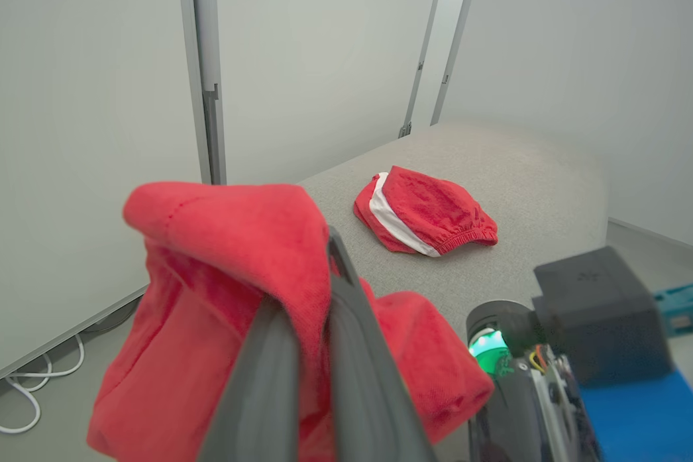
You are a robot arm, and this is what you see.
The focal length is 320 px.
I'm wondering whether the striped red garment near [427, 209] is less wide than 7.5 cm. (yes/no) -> No.
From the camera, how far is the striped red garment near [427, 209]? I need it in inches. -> About 18.5 in.
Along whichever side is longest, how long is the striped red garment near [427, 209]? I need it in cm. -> About 22.8 cm.
